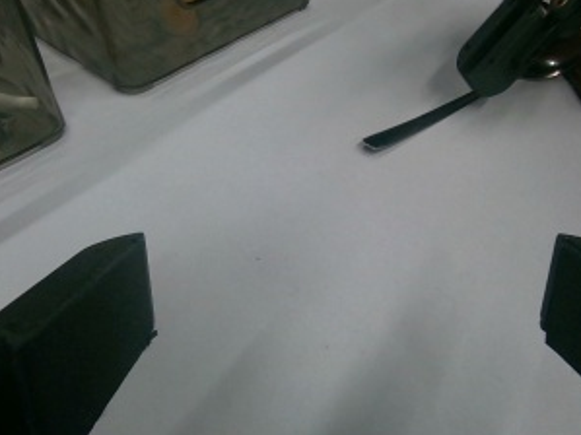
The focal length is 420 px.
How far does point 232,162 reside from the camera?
18.3 cm

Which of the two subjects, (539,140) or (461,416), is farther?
(539,140)

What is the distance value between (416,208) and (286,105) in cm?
8.3

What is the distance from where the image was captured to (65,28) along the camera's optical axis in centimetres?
20.0

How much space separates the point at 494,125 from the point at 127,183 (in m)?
0.184

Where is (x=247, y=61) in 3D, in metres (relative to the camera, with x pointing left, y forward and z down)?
(0.023, 0.231, -0.085)

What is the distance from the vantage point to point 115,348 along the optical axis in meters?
0.075

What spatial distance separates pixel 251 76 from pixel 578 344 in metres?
0.191

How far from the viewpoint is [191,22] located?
0.206m

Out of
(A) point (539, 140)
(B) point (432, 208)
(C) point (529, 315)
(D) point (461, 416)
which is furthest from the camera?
(A) point (539, 140)

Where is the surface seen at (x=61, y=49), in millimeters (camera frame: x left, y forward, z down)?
(114, 214, -84)

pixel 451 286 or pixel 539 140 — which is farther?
pixel 539 140

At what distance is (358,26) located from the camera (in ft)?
0.889

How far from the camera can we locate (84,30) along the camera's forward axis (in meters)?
0.190

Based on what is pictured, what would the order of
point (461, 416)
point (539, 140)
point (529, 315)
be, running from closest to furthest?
1. point (461, 416)
2. point (529, 315)
3. point (539, 140)

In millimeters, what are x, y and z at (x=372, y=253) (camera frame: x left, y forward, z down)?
(-31, 161, 14)

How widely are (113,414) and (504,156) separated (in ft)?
0.646

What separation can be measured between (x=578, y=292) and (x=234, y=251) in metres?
0.108

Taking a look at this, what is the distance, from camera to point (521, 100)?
23.7 centimetres

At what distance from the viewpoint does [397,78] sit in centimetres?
23.7

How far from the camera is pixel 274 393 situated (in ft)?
0.411

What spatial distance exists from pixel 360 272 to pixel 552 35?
0.148 metres

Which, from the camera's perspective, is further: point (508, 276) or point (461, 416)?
point (508, 276)
